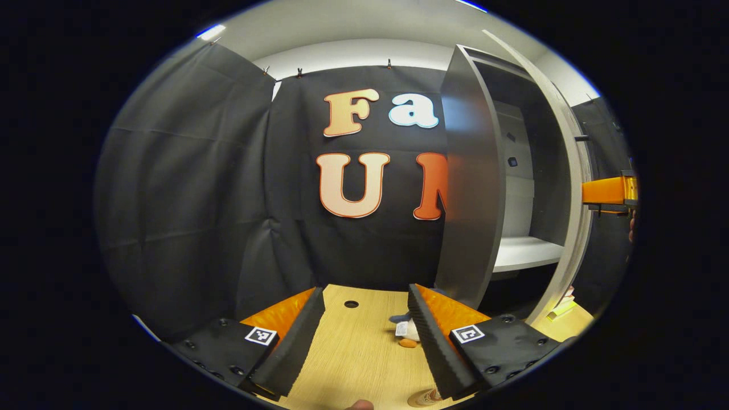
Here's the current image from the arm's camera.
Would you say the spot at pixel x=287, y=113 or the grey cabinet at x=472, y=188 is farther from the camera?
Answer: the spot at pixel x=287, y=113
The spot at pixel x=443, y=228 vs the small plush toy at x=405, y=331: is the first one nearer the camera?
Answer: no
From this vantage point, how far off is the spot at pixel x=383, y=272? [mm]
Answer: ~784 millimeters
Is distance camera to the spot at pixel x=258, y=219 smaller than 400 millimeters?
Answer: no
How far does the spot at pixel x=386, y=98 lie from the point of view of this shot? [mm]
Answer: ~771 millimeters
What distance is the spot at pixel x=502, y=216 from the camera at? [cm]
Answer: ~25.3 centimeters
